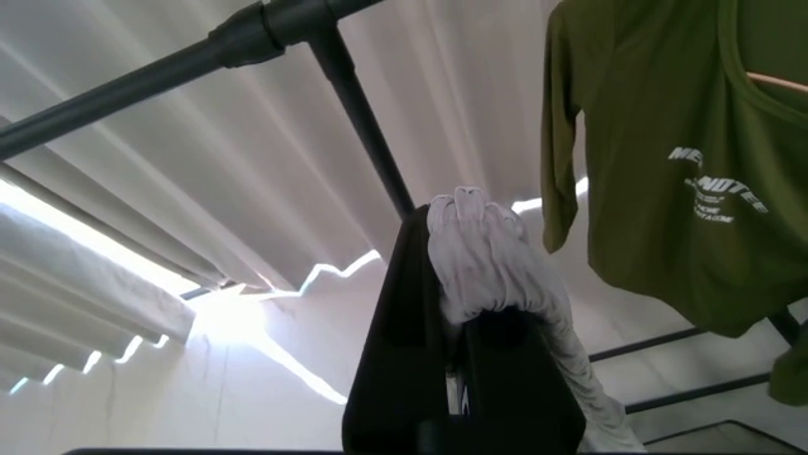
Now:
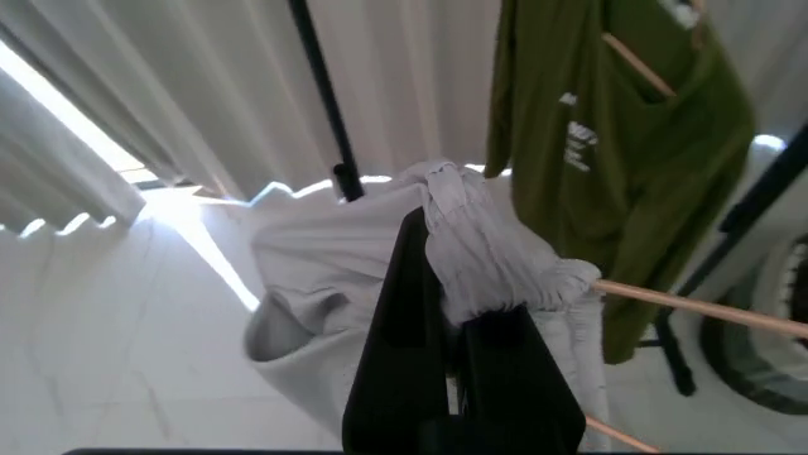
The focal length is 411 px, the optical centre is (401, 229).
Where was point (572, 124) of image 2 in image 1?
[700, 176]
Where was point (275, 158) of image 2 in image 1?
[316, 240]
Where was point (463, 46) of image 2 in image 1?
[493, 87]
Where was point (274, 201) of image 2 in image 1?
[324, 285]
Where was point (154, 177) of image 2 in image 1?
[197, 285]
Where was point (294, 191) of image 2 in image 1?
[342, 270]
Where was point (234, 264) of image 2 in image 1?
[298, 360]
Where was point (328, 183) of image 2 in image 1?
[375, 254]
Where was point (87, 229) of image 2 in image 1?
[144, 352]
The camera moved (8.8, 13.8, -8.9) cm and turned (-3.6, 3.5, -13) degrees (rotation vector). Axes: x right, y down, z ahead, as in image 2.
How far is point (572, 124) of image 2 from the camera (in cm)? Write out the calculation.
In image 1: (700, 176)
Lens distortion: small
Without the rotation = (700, 176) rotated by (3.6, -3.5, 13) degrees = (672, 216)
Parallax in x = 672 - 572 = 100 px
Pixels from centre = 672 - 401 = 271 px
Depth = (focal length × move right - pixels from centre × move ahead) / parallax = (411 × 8.8 - 271 × (-8.9)) / 100 = (3616.8 - (-2411.9)) / 100 = 6028.7 / 100 = 60.3 cm
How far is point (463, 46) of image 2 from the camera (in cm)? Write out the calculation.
In image 1: (493, 87)
Lens distortion: small
Without the rotation = (493, 87) rotated by (3.6, -3.5, 13) degrees = (501, 82)
Parallax in x = 501 - 463 = 38 px
Pixels from centre = 501 - 401 = 100 px
Depth = (focal length × move right - pixels from centre × move ahead) / parallax = (411 × 8.8 - 100 × (-8.9)) / 38 = (3616.8 - (-890)) / 38 = 4506.8 / 38 = 118.6 cm
